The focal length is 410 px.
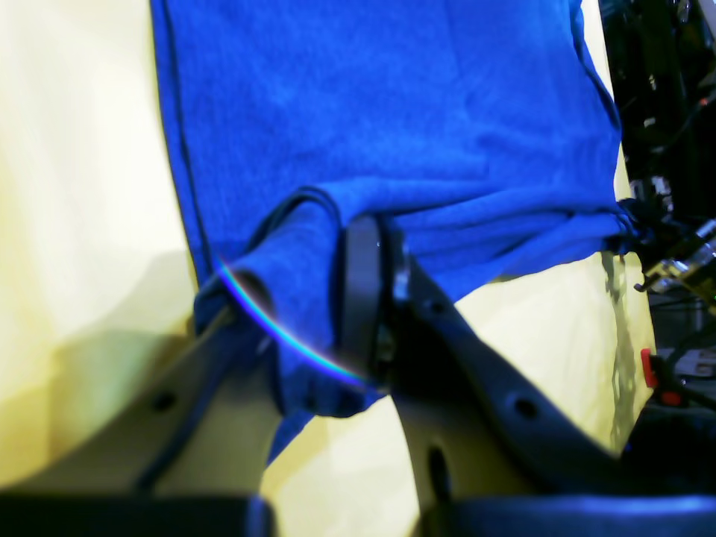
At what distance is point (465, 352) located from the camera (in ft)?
0.240

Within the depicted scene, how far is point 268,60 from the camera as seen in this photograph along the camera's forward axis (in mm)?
152

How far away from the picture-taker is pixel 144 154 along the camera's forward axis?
0.116 metres

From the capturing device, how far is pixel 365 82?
192 millimetres

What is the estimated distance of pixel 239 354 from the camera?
7.6 centimetres

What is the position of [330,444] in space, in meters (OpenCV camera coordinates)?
(-0.010, 0.066, 0.150)

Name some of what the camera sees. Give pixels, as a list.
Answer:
- shirt (391,111)

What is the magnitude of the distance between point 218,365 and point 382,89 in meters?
0.170

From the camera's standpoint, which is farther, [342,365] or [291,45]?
[291,45]

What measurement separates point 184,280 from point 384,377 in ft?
0.220

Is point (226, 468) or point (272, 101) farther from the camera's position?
point (272, 101)

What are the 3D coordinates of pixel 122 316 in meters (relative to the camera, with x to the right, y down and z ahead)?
(-0.063, 0.013, 0.107)

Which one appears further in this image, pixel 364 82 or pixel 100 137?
pixel 364 82

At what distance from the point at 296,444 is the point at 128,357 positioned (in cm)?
6.4

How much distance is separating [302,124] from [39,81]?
0.083 meters

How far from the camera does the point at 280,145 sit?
0.490 ft

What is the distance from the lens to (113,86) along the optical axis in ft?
0.367

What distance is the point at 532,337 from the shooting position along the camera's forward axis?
0.296 metres
